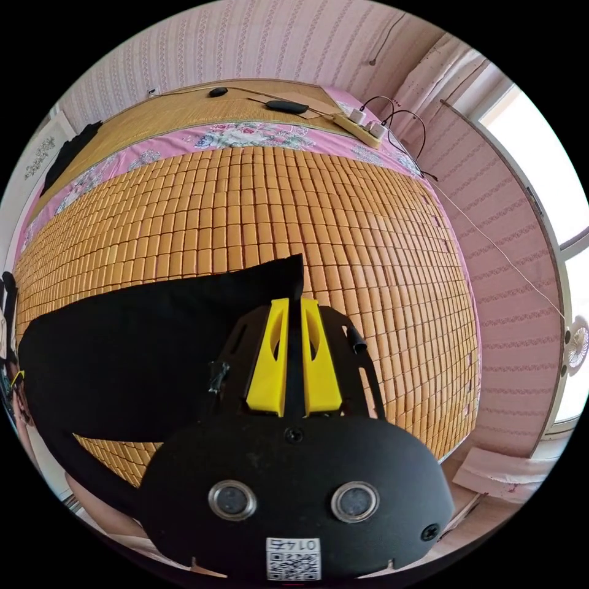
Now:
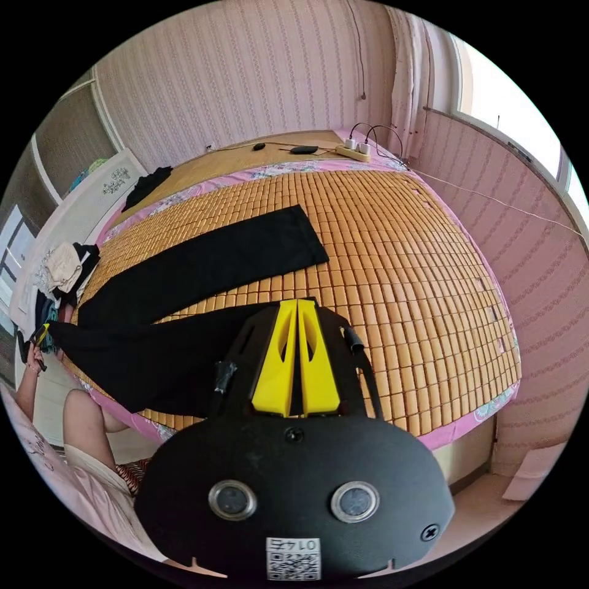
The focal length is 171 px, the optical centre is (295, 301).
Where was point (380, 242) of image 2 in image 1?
[401, 327]
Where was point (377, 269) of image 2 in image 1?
[394, 376]
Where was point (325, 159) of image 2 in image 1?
[318, 128]
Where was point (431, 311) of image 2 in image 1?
[427, 407]
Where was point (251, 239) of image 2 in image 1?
[206, 326]
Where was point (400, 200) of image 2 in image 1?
[421, 237]
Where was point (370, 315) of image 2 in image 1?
hidden
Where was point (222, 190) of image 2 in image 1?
[147, 168]
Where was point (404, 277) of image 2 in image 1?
[416, 378]
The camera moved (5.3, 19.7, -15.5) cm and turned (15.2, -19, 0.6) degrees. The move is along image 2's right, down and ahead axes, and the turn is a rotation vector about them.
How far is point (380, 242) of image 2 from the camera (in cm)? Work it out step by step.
In image 1: (401, 327)
Lens distortion: too large to triangulate
Depth by eye ~ 29.7 cm
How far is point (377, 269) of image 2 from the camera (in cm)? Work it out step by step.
In image 1: (394, 376)
Lens distortion: too large to triangulate
Depth by eye ~ 26.8 cm
